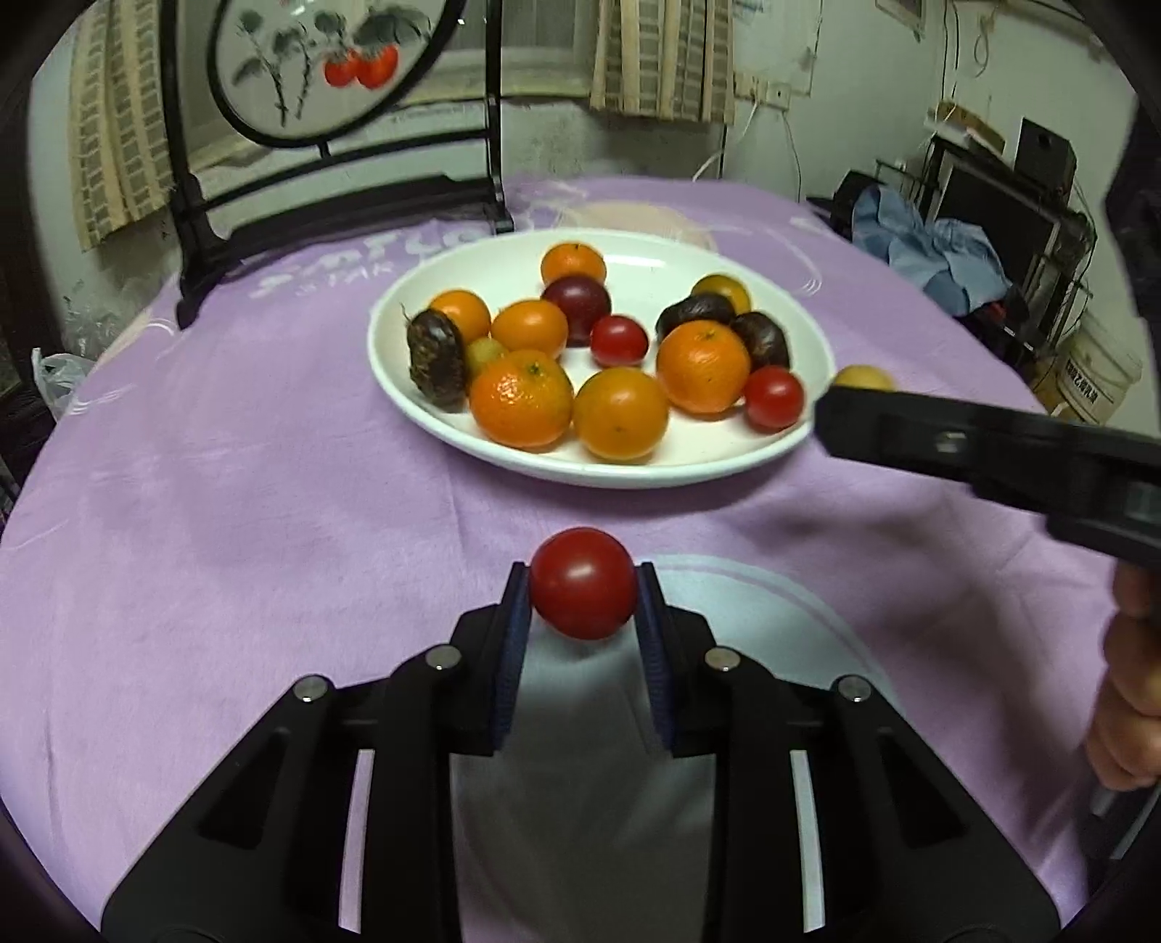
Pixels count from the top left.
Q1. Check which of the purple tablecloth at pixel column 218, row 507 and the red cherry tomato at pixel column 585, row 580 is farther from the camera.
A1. The purple tablecloth is more distant.

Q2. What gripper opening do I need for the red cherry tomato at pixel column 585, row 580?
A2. About 0.027 m, judging by the image.

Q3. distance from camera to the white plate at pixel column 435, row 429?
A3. That's 0.155 m.

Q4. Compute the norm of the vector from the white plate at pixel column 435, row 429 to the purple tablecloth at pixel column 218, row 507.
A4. Close to 0.129 m.

